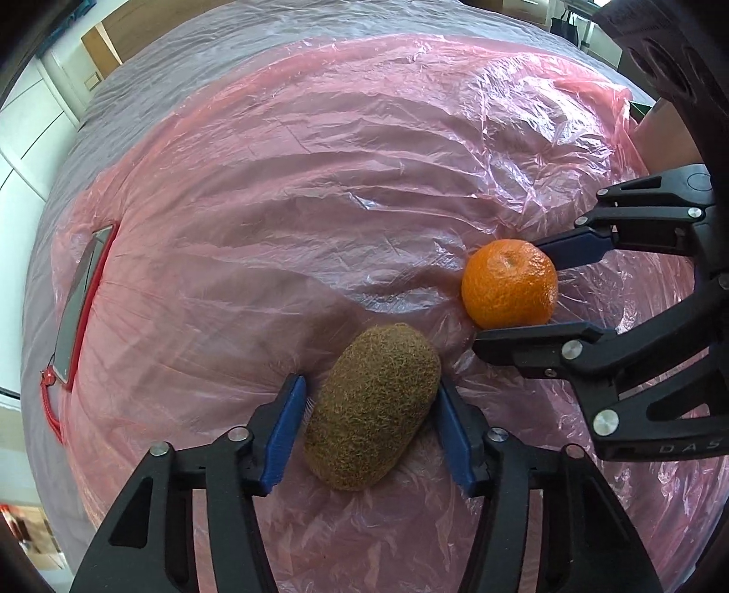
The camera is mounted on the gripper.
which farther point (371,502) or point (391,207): Point (391,207)
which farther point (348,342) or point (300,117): Point (300,117)
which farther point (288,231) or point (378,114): Point (378,114)
